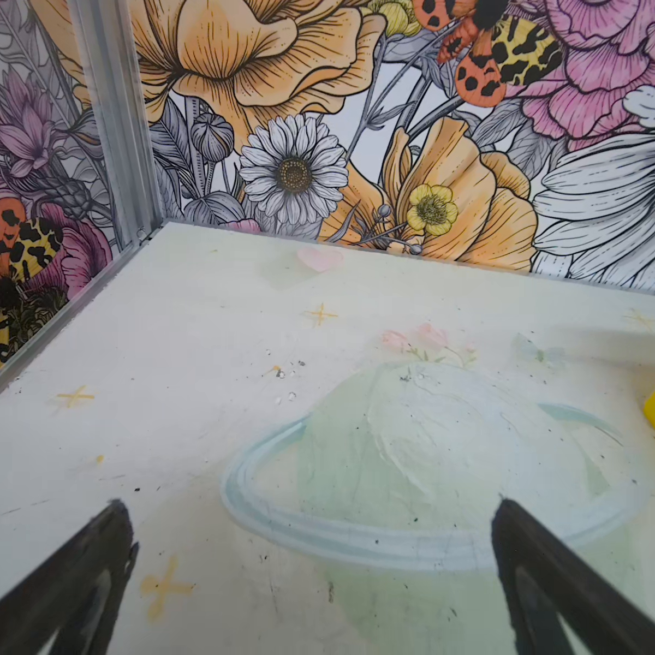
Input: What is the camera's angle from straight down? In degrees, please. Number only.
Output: 51
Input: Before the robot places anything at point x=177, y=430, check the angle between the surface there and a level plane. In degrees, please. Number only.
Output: 0
